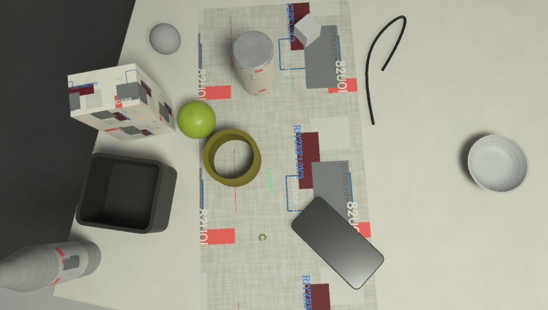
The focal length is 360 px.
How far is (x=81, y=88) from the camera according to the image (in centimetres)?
49.5

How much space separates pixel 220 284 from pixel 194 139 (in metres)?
0.26

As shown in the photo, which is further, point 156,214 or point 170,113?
point 170,113

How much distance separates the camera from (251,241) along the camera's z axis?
0.61m

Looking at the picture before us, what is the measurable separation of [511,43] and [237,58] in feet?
1.67

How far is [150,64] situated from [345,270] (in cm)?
51.1

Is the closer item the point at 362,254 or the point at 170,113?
the point at 362,254

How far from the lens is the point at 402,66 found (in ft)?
2.16

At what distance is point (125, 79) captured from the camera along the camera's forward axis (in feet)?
1.62

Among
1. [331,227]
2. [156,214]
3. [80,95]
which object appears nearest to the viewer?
[80,95]

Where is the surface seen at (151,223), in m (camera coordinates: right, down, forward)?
(-0.189, 0.106, 0.550)

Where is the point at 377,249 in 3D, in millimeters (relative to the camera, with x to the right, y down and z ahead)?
(172, 158, 596)

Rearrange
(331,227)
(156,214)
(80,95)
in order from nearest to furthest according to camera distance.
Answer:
1. (80,95)
2. (156,214)
3. (331,227)

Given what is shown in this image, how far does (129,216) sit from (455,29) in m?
0.68

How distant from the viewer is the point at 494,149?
62.0cm

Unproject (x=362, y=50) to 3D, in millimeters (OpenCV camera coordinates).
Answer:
(164, -196, 666)

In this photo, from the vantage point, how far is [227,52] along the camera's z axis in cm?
67.4

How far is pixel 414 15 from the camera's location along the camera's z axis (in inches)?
26.53

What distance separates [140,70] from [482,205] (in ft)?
1.95

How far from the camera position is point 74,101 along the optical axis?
1.615 ft

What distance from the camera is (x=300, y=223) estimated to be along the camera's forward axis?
1.988 ft

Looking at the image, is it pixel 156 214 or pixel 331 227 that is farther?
pixel 331 227

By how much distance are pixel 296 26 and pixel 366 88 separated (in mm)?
167
